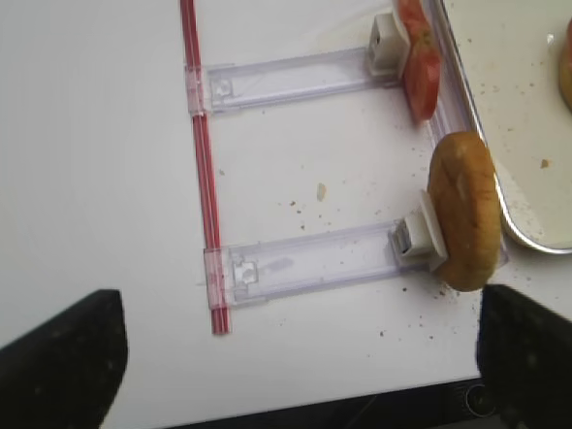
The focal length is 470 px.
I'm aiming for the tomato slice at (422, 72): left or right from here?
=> right
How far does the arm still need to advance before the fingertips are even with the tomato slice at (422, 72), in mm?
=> ~205 millimeters
